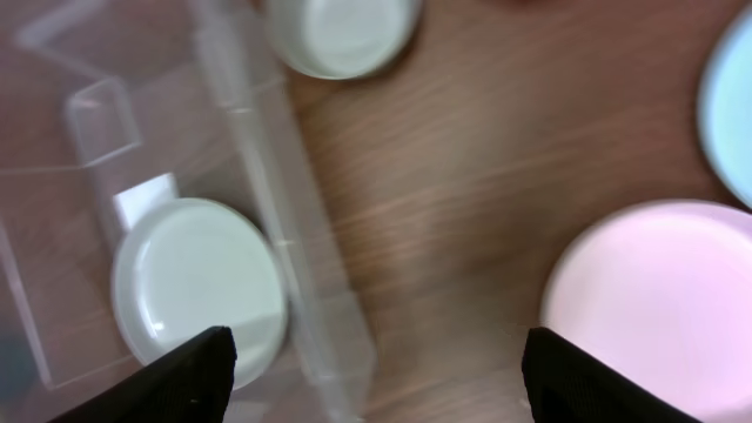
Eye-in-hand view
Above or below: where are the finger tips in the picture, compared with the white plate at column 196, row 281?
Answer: In the picture, the finger tips are below the white plate at column 196, row 281.
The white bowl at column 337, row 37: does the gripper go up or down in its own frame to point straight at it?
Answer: You'd move up.
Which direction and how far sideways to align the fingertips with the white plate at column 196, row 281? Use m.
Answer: 0.174 metres left, more or less.
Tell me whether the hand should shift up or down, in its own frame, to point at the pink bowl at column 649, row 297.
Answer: It's down.
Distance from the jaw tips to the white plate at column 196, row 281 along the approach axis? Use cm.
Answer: I'd say 23.6 centimetres.
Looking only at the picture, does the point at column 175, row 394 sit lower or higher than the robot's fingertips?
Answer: In the picture, the point at column 175, row 394 appears lower than the robot's fingertips.
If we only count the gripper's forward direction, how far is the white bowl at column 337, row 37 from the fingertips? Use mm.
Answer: Around 299 millimetres to go.
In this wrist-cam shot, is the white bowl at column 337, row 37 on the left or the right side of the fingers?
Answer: Hmm, left.
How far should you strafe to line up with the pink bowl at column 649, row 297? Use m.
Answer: 0.216 metres right, roughly.
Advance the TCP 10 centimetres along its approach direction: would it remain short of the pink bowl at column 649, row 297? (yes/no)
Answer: yes
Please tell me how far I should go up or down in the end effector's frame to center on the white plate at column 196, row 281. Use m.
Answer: It's 0.147 metres down in the gripper's frame.
